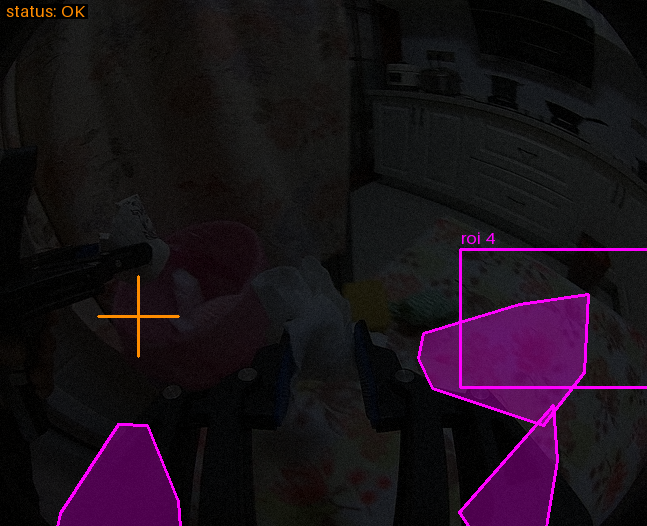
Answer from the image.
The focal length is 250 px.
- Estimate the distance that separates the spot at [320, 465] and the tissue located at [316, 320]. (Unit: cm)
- 17.4 cm.
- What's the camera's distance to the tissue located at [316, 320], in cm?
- 10.5 cm.
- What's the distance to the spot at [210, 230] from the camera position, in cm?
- 37.2 cm.
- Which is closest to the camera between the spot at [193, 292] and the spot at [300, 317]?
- The spot at [300, 317].
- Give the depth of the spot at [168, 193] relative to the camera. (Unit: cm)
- 33.9 cm.
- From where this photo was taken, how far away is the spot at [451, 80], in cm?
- 115.5 cm.
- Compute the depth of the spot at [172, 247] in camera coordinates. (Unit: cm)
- 35.7 cm.
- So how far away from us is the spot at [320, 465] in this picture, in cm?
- 17.6 cm.
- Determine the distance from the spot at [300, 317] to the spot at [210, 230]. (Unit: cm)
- 32.5 cm.
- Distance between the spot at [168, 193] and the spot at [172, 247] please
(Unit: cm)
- 9.1 cm.
